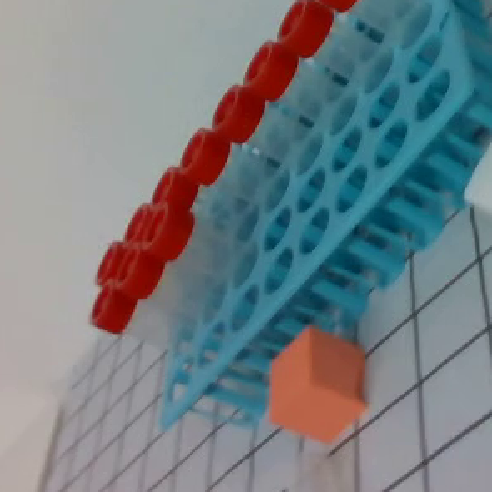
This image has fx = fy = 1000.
(1) Please state which is bigger in real life, the small orange cube seen at (319, 374) or the cap seen at (307, 20).
Solution: The small orange cube
(2) Compared to the small orange cube seen at (319, 374), is the cap seen at (307, 20) down or up on screen?
Solution: Up
